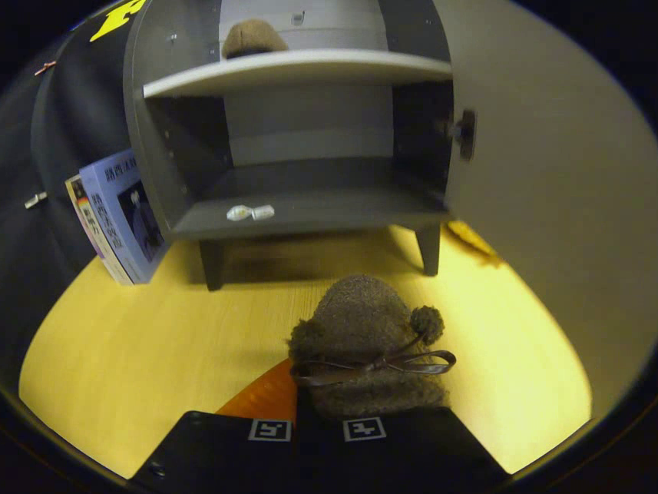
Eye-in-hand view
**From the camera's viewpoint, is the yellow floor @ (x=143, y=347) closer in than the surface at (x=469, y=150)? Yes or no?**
no

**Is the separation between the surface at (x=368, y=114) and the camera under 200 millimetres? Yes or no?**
no

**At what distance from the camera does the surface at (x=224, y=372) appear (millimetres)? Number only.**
234

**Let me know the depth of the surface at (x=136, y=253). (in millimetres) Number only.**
332

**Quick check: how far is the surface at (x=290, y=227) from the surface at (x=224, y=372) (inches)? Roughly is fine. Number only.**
8

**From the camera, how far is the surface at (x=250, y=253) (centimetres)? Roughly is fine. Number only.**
44

